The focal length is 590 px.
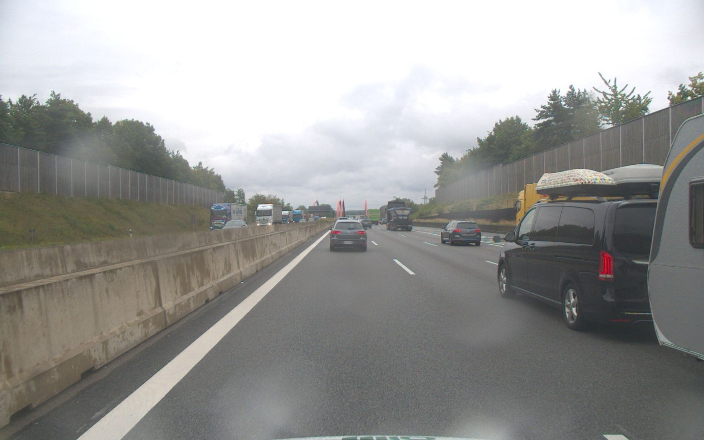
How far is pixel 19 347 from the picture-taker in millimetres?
4509

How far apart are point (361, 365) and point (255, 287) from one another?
22.1 feet

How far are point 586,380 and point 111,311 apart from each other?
490cm

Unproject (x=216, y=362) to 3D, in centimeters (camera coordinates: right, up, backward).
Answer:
(-150, -148, -626)

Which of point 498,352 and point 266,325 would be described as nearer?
point 498,352

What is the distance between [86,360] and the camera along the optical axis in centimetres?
549

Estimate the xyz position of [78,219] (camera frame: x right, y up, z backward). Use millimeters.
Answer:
(-29989, -298, -63546)

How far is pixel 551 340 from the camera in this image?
7618mm

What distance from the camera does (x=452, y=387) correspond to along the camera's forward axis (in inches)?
212

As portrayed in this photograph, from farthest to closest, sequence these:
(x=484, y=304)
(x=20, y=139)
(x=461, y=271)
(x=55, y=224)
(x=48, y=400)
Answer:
(x=20, y=139) > (x=55, y=224) > (x=461, y=271) > (x=484, y=304) > (x=48, y=400)

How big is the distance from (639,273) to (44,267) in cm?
1183

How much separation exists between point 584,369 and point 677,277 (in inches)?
54.3

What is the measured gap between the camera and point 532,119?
262 feet

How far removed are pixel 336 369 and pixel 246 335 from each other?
2.07 metres

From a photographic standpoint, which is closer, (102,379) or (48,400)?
(48,400)

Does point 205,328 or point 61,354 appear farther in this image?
point 205,328

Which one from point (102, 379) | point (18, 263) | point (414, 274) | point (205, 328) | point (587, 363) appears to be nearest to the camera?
point (102, 379)

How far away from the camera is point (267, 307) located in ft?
32.7

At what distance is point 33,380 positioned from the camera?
4584 millimetres

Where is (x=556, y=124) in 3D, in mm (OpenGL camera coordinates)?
(26574, 11664, -79156)

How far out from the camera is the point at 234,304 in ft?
34.9

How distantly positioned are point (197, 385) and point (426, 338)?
3.17m

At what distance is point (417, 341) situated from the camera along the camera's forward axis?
7.43m
